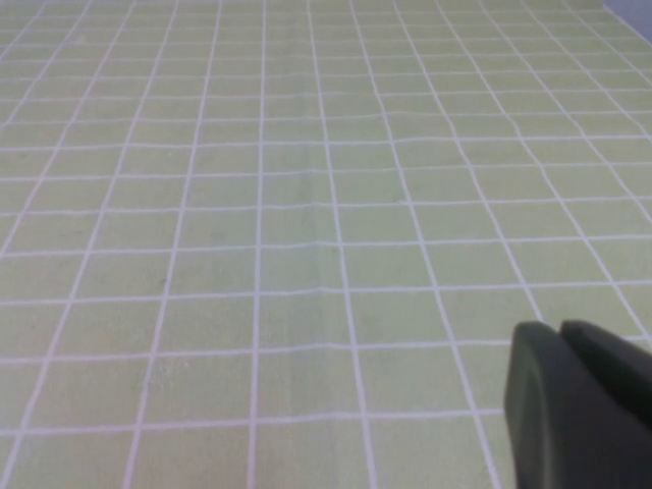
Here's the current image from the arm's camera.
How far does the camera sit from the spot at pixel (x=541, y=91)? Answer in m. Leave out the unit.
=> 0.551
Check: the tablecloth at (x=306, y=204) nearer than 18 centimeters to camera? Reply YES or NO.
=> NO
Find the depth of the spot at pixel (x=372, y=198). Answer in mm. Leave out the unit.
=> 411
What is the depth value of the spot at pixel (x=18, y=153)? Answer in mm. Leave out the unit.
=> 437
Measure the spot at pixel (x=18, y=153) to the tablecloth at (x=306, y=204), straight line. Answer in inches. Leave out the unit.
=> 8.2
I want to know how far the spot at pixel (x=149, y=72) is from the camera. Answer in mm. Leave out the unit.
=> 548
